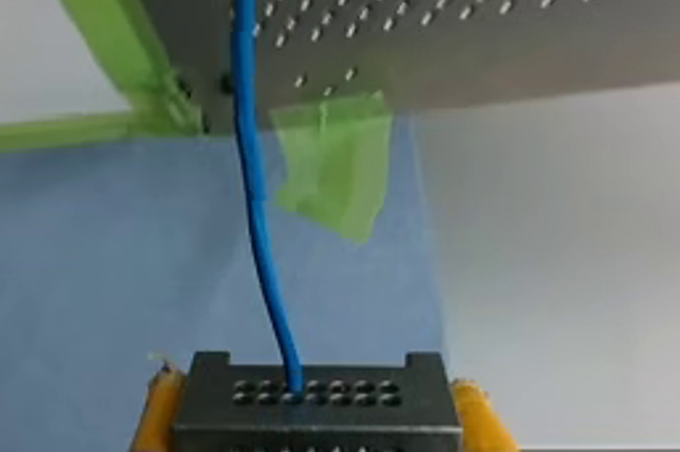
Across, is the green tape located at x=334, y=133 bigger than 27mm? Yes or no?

Yes

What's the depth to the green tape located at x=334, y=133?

Roughly 490mm

